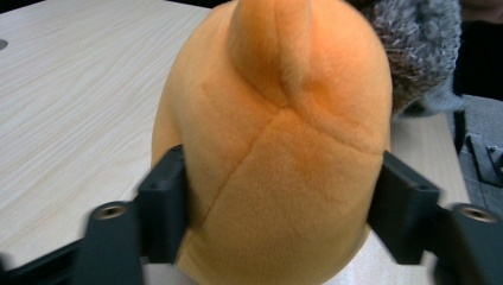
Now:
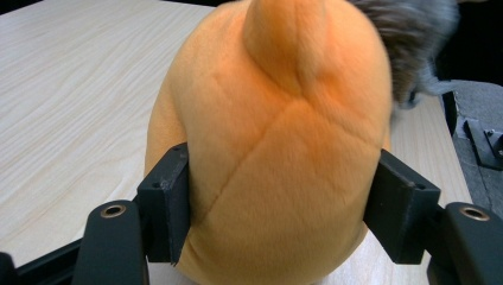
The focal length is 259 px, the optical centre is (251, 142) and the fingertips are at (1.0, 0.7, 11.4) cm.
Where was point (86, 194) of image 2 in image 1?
[98, 193]
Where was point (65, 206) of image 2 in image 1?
[78, 204]
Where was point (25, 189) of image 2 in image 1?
[39, 186]
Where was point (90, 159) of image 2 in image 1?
[103, 159]
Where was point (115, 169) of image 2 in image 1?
[127, 170]
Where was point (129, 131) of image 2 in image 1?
[141, 132]
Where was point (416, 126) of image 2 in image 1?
[423, 143]
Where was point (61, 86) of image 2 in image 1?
[74, 84]
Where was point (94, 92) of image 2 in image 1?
[107, 91]
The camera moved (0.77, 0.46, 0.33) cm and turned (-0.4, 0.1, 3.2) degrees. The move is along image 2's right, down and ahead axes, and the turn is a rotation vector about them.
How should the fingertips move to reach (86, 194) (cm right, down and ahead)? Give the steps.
Match in image 1: (98, 193)
Lens distortion: small
Without the rotation = (98, 193) rotated by (0.4, -0.1, -3.2) degrees = (101, 200)
Disparity in x = 101 - 86 = 15 px
Pixels from centre = 101 - 251 = -150 px
Depth = (focal length · move right - pixels from centre · move ahead) / disparity = (259 · 0.77 - (-150) · 0.33) / 15 = (199.43 - (-49.5)) / 15 = 248.93 / 15 = 16.6 cm
Right of the camera ≈ -10.8 cm
Down from the camera ≈ 3.3 cm
From the fingertips = (right, down, depth) - fingertips = (-10.8, 3.3, 16.6) - (1.0, 0.7, 11.4) = (-11.8, 2.6, 5.2) cm
Is that point where the fingertips would close? no
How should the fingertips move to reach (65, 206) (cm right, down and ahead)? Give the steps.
Match in image 1: (78, 204)
Lens distortion: small
Without the rotation = (78, 204) rotated by (0.4, -0.1, -3.2) degrees = (81, 212)
Disparity in x = 81 - 65 = 16 px
Pixels from centre = 81 - 251 = -170 px
Depth = (focal length · move right - pixels from centre · move ahead) / disparity = (259 · 0.77 - (-170) · 0.33) / 16 = (199.43 - (-56.1)) / 16 = 255.53 / 16 = 16.0 cm
Right of the camera ≈ -11.7 cm
Down from the camera ≈ 3.9 cm
From the fingertips = (right, down, depth) - fingertips = (-11.7, 3.9, 16.0) - (1.0, 0.7, 11.4) = (-12.7, 3.2, 4.6) cm
Is that point where the fingertips would close? no
